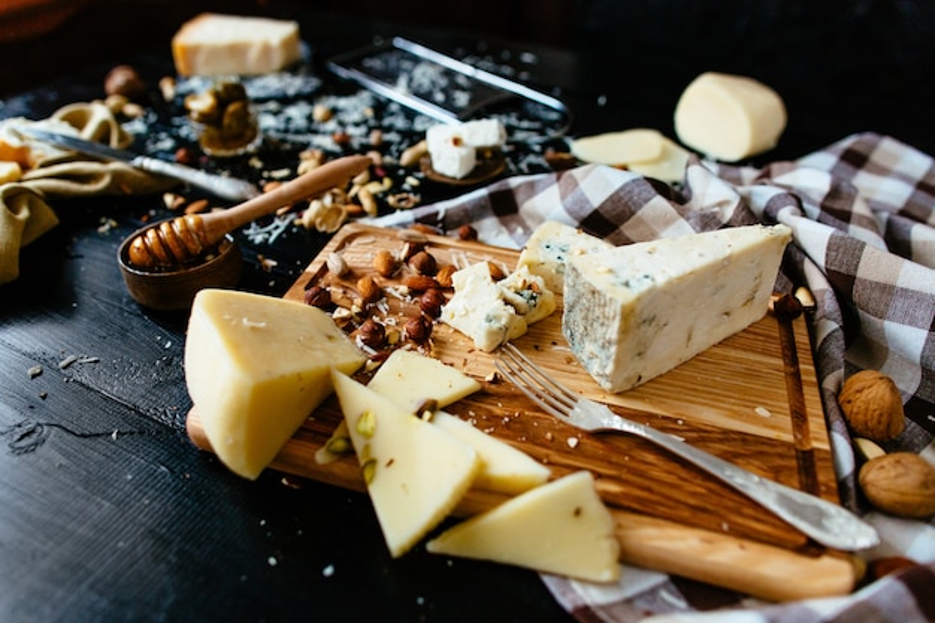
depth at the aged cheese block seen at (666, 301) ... 43.8 cm
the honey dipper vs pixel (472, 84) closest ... the honey dipper
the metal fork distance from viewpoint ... 41.0 cm
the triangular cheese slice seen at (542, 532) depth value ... 39.3 cm
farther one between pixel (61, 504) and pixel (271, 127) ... pixel (271, 127)
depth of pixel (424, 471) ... 40.6 cm
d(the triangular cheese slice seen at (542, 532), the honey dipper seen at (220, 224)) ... 25.7 cm
